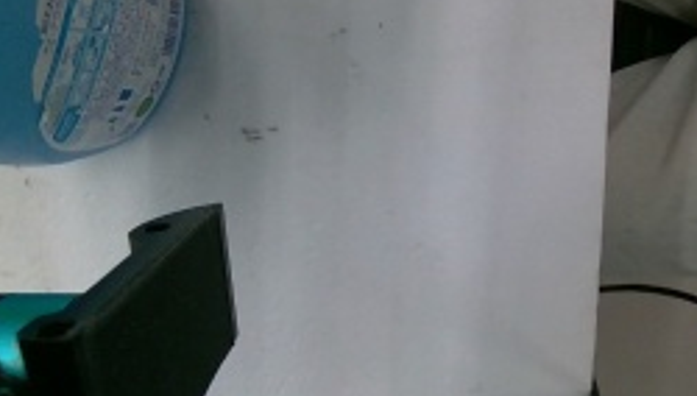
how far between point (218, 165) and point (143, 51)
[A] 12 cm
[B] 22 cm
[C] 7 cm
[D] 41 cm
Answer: C
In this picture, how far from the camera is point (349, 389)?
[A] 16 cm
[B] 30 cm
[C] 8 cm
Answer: B
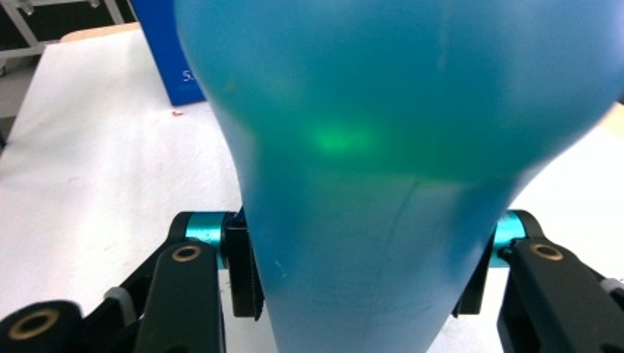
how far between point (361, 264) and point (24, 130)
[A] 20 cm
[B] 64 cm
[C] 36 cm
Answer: C
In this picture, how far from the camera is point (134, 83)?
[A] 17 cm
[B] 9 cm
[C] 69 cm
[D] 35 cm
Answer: D
